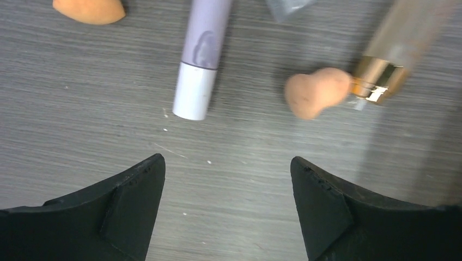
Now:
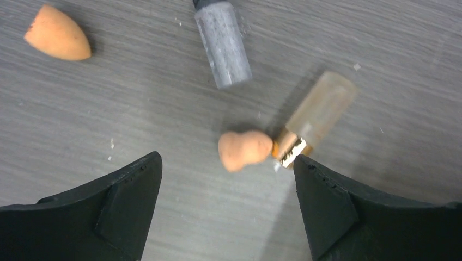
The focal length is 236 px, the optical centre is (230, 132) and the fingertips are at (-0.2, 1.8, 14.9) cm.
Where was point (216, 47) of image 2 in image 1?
out of view
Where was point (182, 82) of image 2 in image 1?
[230, 27]
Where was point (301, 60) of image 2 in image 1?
out of view
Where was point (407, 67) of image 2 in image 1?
out of view
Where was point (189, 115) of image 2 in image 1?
[245, 64]
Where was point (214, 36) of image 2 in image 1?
out of view
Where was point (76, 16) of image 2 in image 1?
out of view
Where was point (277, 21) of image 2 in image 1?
out of view
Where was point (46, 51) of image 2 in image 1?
[77, 17]
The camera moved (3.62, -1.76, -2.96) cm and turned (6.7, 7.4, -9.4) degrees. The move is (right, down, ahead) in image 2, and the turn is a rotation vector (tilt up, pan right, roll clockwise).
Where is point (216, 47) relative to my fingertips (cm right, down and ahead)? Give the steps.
Same point in image 1: out of view, so can't triangulate
Depth by eye ~ 20.5 cm
Right of the camera = (x - centre x) * depth / focal length = (216 - 230) * 20.5 / 236 = -1.2 cm
Down from the camera = (y - centre y) * depth / focal length = (47 - 132) * 20.5 / 236 = -7.4 cm
From the fingertips = (right, down, depth) - fingertips = (-1.2, -7.4, 20.5) - (-0.2, 1.8, 14.9) = (-1.0, -9.2, 5.6) cm
Between the fingers? no
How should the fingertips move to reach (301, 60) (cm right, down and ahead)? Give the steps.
Same point in image 1: out of view, so can't triangulate
Depth by eye ~ 23.9 cm
Right of the camera = (x - centre x) * depth / focal length = (301 - 230) * 23.9 / 236 = 7.2 cm
Down from the camera = (y - centre y) * depth / focal length = (60 - 132) * 23.9 / 236 = -7.3 cm
From the fingertips = (right, down, depth) - fingertips = (7.2, -7.3, 23.9) - (-0.2, 1.8, 14.9) = (7.4, -9.1, 9.0) cm
Between the fingers? no
